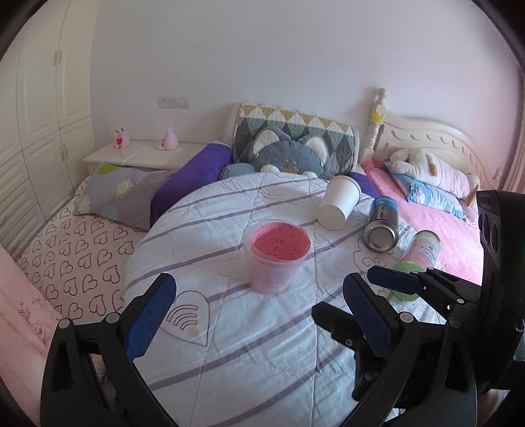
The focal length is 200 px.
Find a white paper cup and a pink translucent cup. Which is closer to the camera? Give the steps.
White paper cup: pixel (341, 197), depth ≈ 32.8 cm
Pink translucent cup: pixel (276, 246), depth ≈ 22.3 cm
Compare the depths: 22.3 < 32.8
Closer: pink translucent cup
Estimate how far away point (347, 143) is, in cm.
99.3
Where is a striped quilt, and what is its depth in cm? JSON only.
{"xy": [232, 355], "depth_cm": 16.0}
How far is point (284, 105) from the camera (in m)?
1.084
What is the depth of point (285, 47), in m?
0.863
